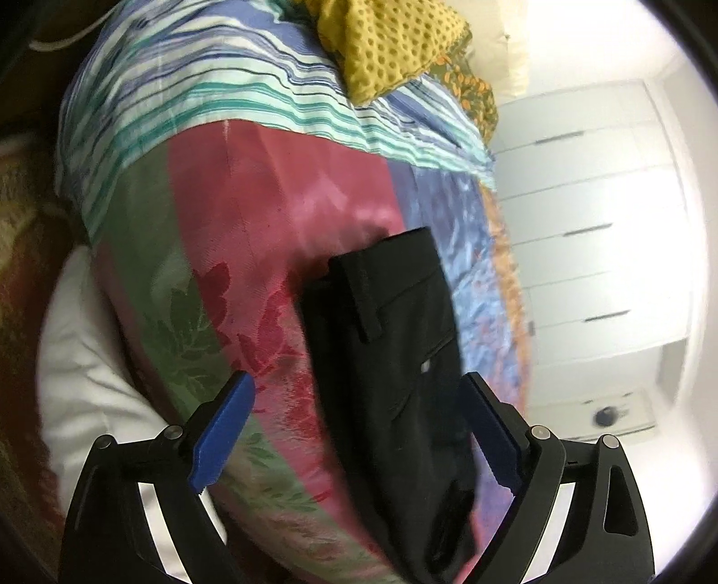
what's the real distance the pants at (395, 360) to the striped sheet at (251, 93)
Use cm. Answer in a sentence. I get 17.4cm.
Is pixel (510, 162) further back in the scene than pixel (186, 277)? yep
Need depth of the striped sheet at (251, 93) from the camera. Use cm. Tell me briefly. Roughly 12.2cm.
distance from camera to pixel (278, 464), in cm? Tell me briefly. Maybe 12.0cm.
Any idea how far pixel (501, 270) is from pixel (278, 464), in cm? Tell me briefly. ~92.4cm
